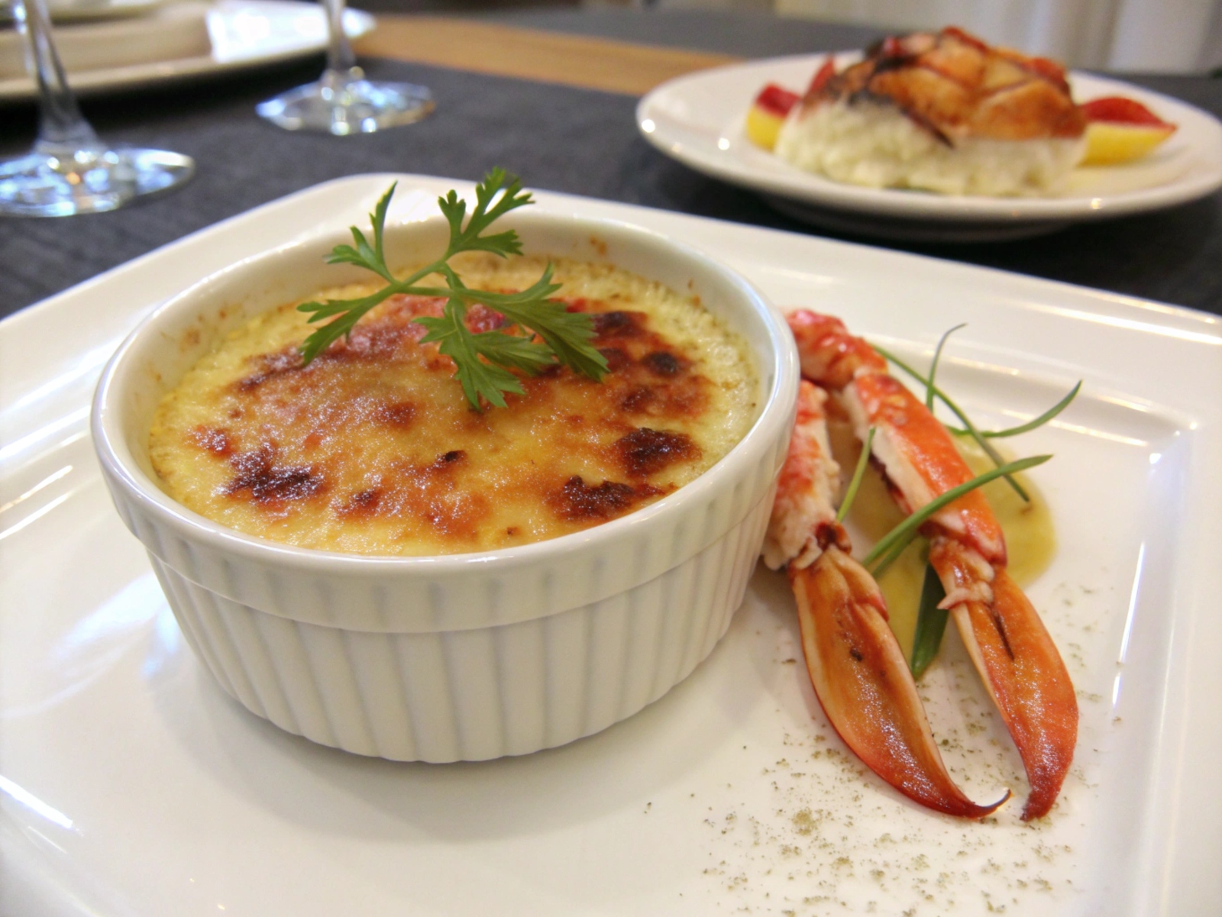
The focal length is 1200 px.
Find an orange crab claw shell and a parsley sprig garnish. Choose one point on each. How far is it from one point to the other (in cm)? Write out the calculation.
Orange crab claw shell: at (871, 682), depth ≈ 17.7 cm
Parsley sprig garnish: at (449, 330), depth ≈ 19.4 cm
Difference across the image ≈ 8.4 cm
Depth difference = 19.4 - 17.7 = 1.7 cm
Total distance = sqrt(difference across the image^2 + depth difference^2) = sqrt(8.4^2 + 1.7^2) = 8.6 cm
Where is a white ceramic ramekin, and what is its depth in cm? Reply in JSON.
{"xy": [454, 609], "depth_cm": 15.4}
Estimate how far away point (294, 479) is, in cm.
18.2
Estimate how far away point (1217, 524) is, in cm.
19.9
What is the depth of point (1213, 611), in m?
0.183
